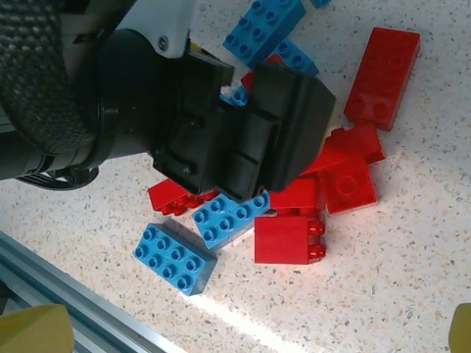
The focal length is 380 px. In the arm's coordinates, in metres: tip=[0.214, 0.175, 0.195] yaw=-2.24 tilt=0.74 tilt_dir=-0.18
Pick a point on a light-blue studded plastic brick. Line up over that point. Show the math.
Light-blue studded plastic brick: at (186, 265)
Where the gripper would land: (367, 274)
Error right in the image ≈ -0.131 m
Error up in the image ≈ 0.006 m
Image right, in the arm's axes = (cos(yaw), sin(yaw)) = (cos(-2.24), sin(-2.24)) = (-0.620, -0.784)
Image up, in the arm's axes = (-sin(yaw), cos(yaw)) = (0.784, -0.620)
Move = error right × image right + error up × image up = -0.131 × (-0.620, -0.784) + 0.006 × (0.784, -0.620) = (0.086, 0.099) m
Target = tip + move = (0.214, 0.175) + (0.086, 0.099) = (0.300, 0.274) m
Length of the move = √(0.086² + 0.099²) = 0.131 m
Lined up before moving (within 0.02 m)? 0.131 ≥ 0.02, so no
